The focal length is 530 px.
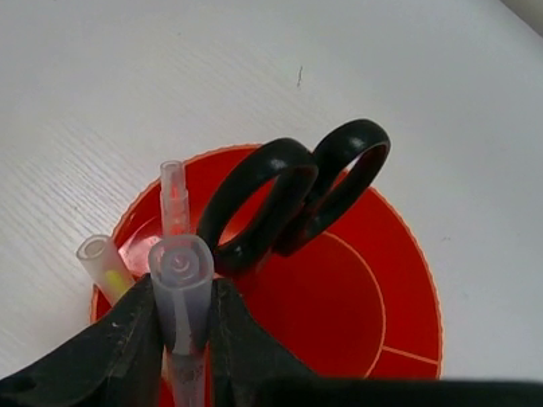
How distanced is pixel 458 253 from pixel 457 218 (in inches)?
0.98

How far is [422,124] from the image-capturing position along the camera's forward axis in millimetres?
393

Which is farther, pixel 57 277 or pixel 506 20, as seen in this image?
pixel 506 20

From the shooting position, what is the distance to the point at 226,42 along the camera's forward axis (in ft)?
1.16

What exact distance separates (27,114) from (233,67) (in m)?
0.13

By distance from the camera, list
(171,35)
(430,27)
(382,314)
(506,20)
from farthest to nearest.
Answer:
(506,20), (430,27), (171,35), (382,314)

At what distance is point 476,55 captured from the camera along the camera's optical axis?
1.423 feet

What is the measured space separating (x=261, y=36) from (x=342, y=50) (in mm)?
61

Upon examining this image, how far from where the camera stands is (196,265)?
12.9 cm

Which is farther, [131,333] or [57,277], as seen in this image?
[57,277]

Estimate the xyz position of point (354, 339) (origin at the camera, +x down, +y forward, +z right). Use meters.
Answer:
(0.052, 0.203, 0.031)

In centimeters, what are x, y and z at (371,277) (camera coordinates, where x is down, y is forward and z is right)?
(2.8, 20.0, 3.7)

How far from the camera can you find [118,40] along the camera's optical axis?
324 mm

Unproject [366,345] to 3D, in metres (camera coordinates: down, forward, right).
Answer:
(0.053, 0.197, 0.035)

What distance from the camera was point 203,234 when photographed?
0.15 metres

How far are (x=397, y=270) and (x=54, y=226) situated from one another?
0.18 meters

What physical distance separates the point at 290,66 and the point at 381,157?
21.9cm

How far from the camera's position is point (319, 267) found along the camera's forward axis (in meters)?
0.21

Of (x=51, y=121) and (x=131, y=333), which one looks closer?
(x=131, y=333)

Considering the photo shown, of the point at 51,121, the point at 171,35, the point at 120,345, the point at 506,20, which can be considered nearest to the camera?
the point at 120,345

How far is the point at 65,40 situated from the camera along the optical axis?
1.019 feet

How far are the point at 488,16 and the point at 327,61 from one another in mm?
162

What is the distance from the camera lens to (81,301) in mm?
269
